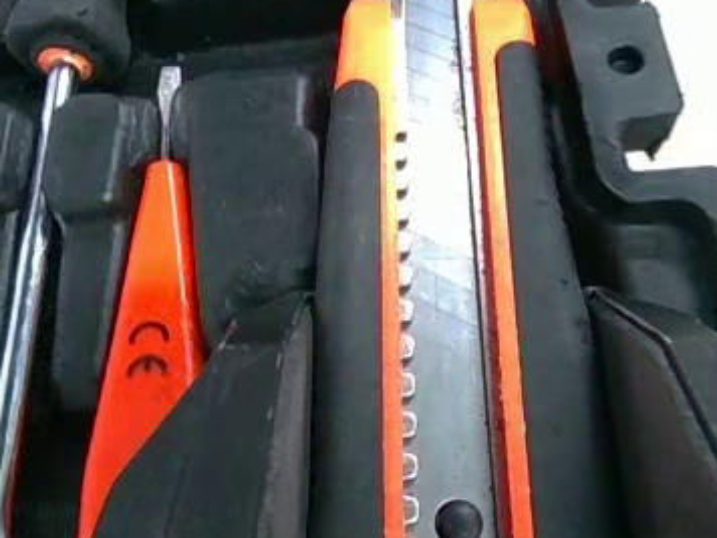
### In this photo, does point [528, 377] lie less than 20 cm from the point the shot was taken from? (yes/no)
yes

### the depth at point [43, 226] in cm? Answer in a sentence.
The z-distance from the camera to point [43, 226] is 11.7 cm.

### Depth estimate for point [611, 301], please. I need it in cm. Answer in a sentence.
Looking through the camera, point [611, 301] is about 8.8 cm away.

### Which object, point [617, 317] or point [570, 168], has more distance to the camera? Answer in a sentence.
Of point [617, 317] and point [570, 168], the camera is farther from point [570, 168].

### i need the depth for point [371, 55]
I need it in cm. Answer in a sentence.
From the viewpoint of this photo, point [371, 55] is 10.5 cm away.

